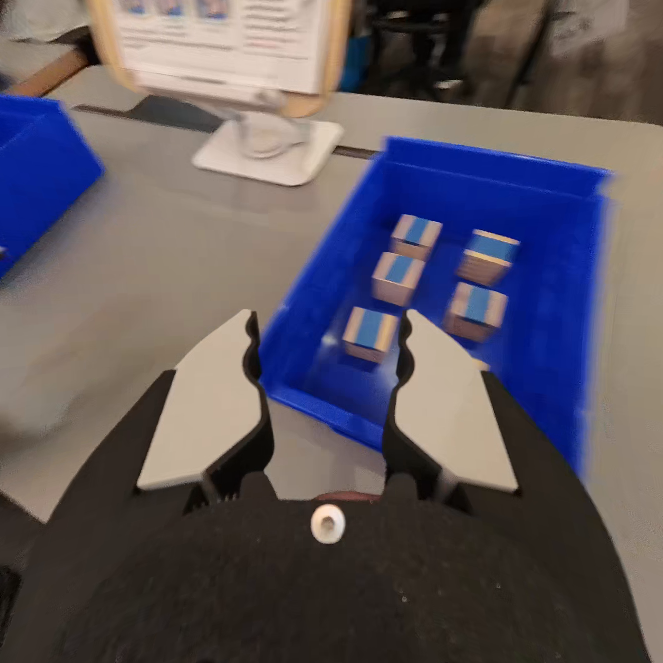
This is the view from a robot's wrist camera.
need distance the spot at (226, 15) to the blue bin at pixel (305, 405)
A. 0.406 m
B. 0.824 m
A
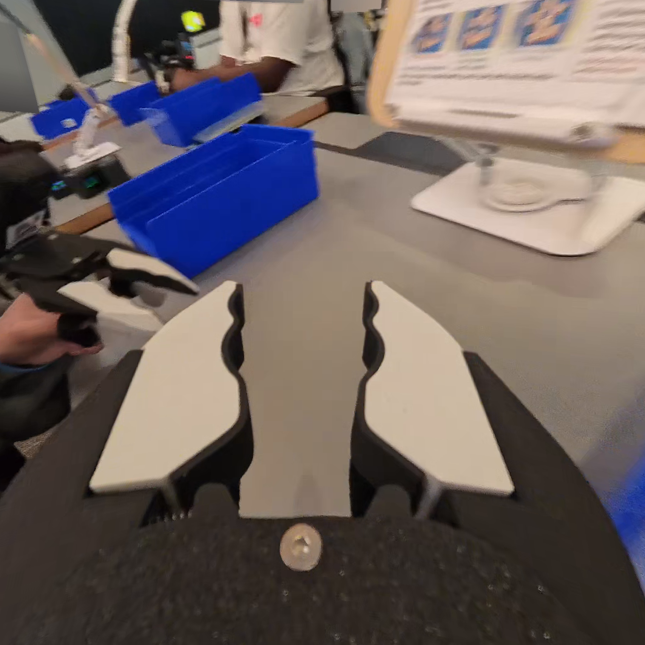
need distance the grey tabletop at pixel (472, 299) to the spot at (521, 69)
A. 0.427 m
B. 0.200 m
B
